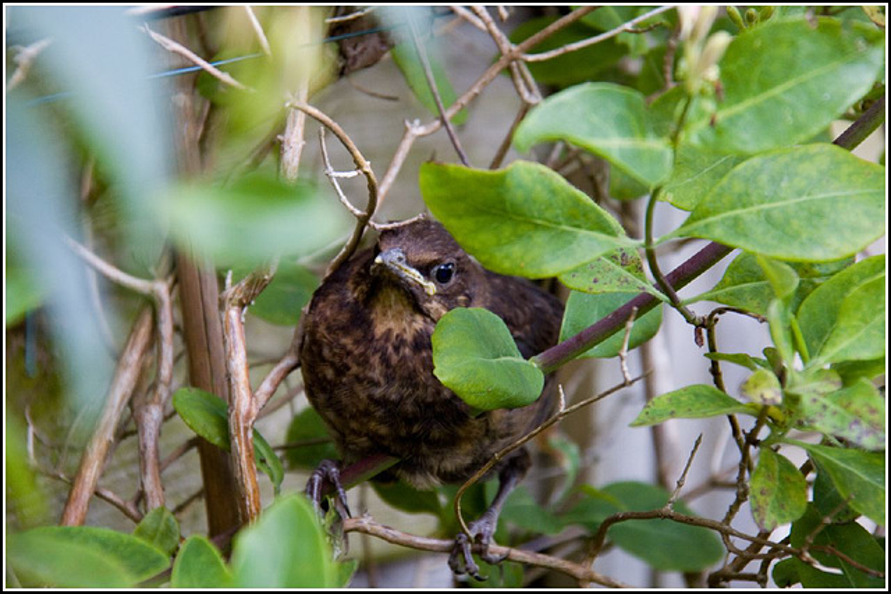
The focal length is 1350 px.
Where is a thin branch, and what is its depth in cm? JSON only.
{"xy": [436, 91], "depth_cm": 53.8}
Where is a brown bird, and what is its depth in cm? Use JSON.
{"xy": [401, 376], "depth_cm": 54.9}
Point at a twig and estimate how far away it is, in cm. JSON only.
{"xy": [109, 419], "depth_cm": 53.8}
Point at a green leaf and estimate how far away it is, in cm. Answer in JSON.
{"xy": [795, 206], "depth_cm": 36.6}
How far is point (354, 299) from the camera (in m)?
0.564
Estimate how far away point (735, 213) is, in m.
0.366
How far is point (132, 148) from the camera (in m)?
0.322
